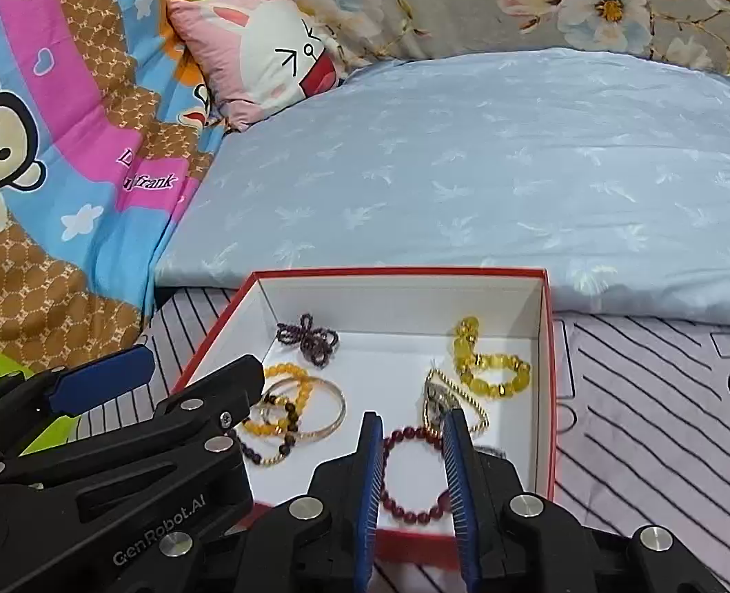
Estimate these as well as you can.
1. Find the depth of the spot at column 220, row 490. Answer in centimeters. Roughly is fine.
The camera is 9 centimeters from the spot at column 220, row 490.
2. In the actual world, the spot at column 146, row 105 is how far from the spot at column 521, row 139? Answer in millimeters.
It comes to 611 millimeters.
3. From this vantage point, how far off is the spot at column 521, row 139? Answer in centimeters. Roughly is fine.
Its depth is about 51 centimeters.
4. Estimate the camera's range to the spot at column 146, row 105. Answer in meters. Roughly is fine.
It's 0.62 meters away.
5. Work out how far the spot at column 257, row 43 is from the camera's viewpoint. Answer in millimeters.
It's about 776 millimeters away.
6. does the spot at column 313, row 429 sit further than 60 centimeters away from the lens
No
